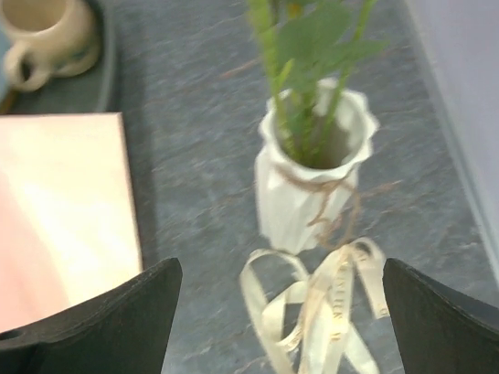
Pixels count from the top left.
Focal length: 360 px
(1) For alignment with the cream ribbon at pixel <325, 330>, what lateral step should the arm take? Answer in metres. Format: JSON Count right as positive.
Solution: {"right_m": 0.048}
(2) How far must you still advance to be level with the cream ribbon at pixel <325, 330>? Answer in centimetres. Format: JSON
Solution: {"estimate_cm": 8.5}
